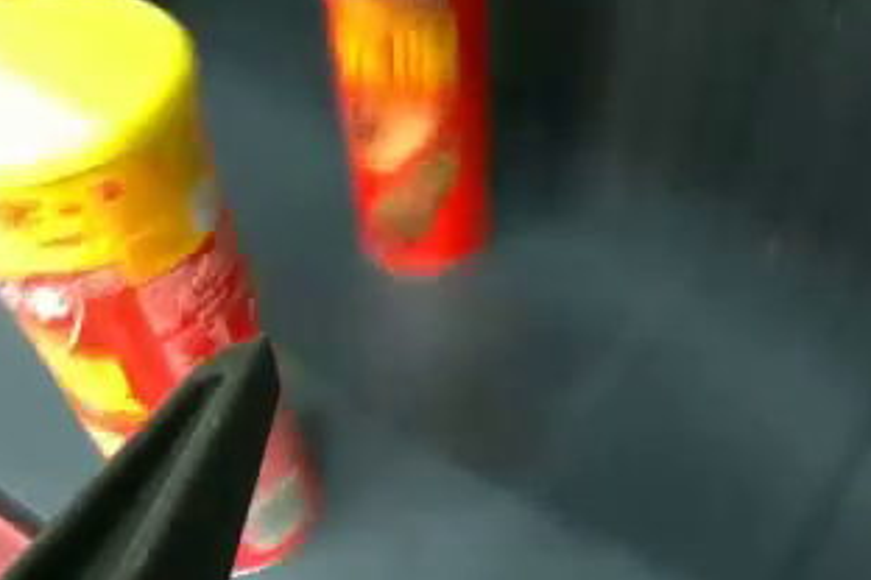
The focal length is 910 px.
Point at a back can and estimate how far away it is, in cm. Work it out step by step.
Position in the image: (403, 79)
Edges: (336, 85), (489, 78)
Span in pixels = √((489 - 336)² + (85 - 78)²) = 153 px
Physical span ≈ 6.8 cm
Distance = focal length × physical span / span in pixels = 910 × 6.8 / 153 = 40.4 cm
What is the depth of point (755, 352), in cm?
44.7
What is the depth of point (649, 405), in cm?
42.5
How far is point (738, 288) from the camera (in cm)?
47.3
